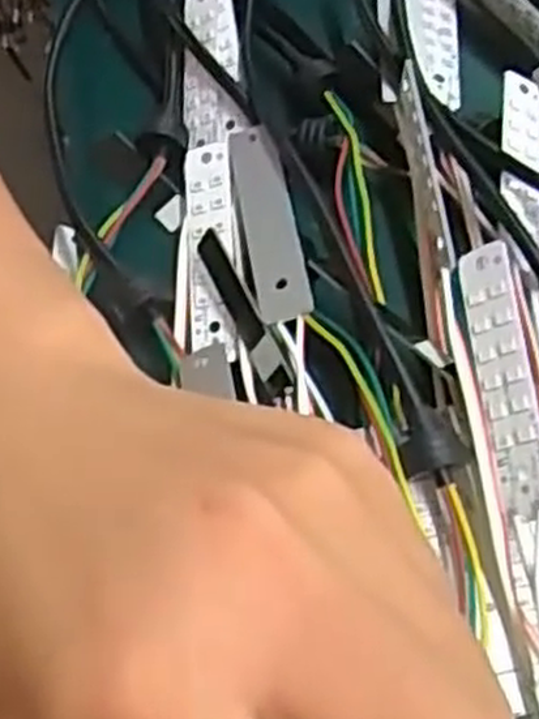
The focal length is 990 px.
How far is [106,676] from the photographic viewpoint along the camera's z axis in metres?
0.123

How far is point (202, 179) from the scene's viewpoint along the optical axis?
251mm

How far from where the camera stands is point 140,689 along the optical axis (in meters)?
0.122

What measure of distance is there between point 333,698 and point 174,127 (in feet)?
0.550

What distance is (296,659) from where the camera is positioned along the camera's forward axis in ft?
0.420

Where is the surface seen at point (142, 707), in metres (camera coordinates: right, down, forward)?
(-0.015, 0.042, 0.121)

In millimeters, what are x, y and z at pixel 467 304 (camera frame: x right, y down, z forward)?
(43, -12, 213)

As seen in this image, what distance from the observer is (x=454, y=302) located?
21.6 cm

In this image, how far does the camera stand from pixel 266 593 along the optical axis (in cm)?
13.0

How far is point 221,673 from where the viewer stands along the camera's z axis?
125 millimetres

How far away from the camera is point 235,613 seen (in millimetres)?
128

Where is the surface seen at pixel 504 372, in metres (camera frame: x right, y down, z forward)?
(0.049, 0.003, 0.204)

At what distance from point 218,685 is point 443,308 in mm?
118

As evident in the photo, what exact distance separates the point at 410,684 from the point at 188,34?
196 millimetres

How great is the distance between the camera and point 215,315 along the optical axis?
9.27 inches
